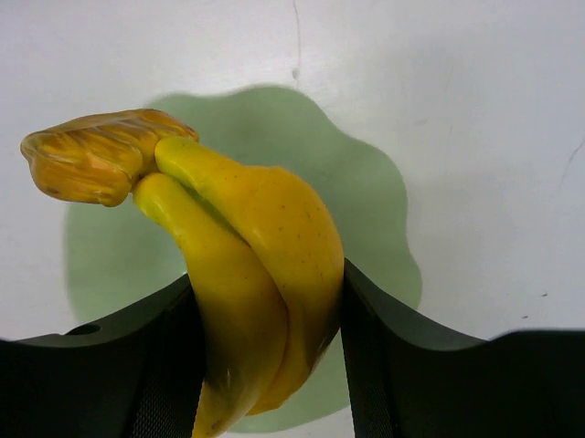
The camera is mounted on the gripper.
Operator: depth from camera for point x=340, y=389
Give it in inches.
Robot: The camera is 9.3 inches from point x=340, y=389.
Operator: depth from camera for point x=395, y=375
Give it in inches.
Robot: The camera is 2.5 inches from point x=395, y=375.
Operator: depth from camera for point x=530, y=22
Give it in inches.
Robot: The camera is 8.8 inches from point x=530, y=22.
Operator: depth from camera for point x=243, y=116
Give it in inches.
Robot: The camera is 7.6 inches from point x=243, y=116.
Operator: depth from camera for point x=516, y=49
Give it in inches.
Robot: The camera is 9.0 inches from point x=516, y=49.
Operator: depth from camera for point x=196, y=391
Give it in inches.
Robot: The camera is 4.5 inches from point x=196, y=391.
